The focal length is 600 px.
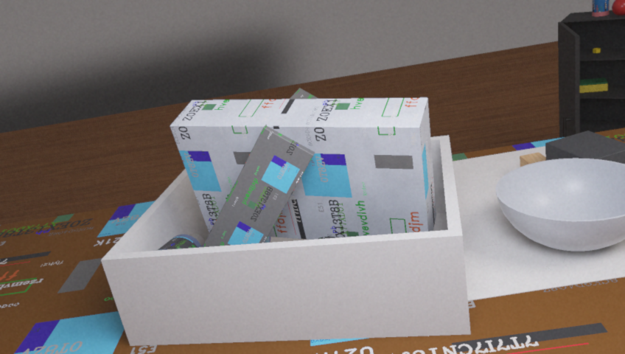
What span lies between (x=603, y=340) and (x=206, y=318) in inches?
16.64

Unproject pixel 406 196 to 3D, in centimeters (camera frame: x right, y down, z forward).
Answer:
(10.4, 2.2, 66.1)

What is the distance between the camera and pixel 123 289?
69.2 centimetres

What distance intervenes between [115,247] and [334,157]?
0.28m

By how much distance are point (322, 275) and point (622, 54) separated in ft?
6.78

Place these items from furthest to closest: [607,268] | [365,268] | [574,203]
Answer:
1. [574,203]
2. [607,268]
3. [365,268]

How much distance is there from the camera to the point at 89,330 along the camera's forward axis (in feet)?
2.54

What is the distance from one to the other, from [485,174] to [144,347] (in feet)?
2.00

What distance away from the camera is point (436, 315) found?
2.091 ft

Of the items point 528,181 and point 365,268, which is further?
point 528,181

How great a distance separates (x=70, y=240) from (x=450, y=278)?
0.71 metres

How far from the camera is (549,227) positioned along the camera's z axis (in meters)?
0.70

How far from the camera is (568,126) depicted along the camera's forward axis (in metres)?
2.25

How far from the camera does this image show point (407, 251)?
61.3 cm

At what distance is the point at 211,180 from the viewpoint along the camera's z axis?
2.406 ft

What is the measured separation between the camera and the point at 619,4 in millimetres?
2161

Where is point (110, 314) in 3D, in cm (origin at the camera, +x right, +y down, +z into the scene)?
(-27.0, 18.4, 80.0)

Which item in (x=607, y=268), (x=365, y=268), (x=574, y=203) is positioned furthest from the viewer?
(x=574, y=203)

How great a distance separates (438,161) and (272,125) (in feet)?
1.03

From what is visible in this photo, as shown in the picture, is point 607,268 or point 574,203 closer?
point 607,268

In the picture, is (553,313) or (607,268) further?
(607,268)

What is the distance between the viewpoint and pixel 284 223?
29.20 inches

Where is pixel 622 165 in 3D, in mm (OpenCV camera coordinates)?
(413, -15, 799)
